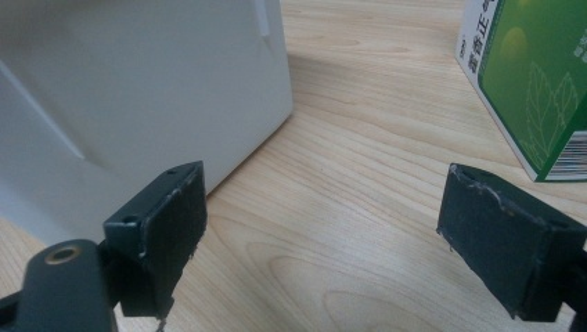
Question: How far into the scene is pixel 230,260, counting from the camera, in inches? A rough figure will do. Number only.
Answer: 6

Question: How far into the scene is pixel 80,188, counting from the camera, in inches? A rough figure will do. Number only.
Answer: 4

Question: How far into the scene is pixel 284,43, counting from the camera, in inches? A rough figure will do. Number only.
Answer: 7

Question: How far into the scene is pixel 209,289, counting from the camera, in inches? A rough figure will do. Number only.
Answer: 5

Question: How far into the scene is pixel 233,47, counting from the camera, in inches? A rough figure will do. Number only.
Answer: 6

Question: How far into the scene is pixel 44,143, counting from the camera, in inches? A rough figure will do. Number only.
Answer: 4

